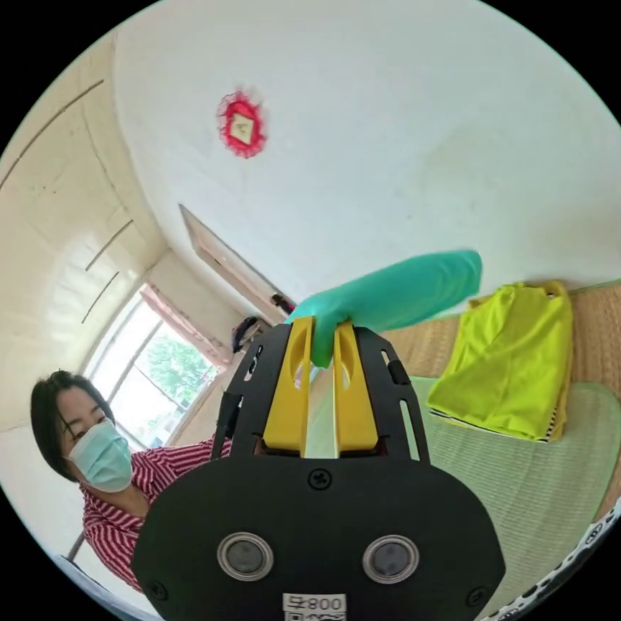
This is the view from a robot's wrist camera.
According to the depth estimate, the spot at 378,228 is 60.2 centimetres from the camera.
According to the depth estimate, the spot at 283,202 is 75.5 centimetres from the camera.
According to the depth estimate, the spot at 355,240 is 70.5 centimetres from the camera.
